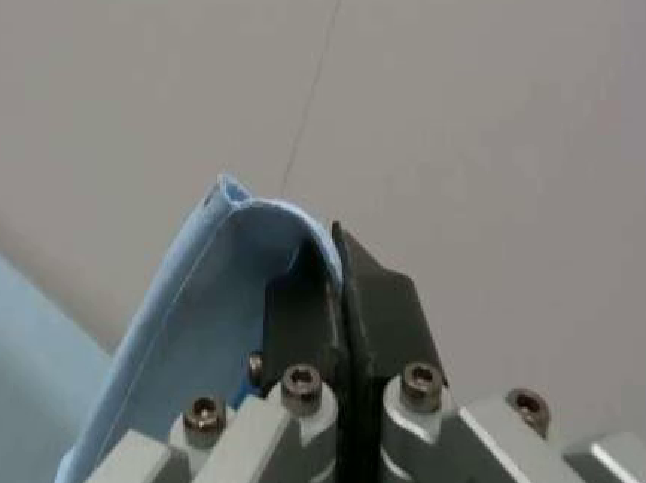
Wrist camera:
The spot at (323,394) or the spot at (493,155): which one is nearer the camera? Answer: spot at (323,394)
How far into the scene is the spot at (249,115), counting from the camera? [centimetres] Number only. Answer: 56.4
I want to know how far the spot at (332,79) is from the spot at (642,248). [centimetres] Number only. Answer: 31.4
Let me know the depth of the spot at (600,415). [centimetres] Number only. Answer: 47.5
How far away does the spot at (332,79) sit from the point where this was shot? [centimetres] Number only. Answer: 52.6
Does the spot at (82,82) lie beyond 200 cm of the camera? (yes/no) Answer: No.
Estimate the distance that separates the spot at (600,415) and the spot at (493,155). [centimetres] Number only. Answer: 21.2
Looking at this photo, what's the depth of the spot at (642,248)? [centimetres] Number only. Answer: 45.0
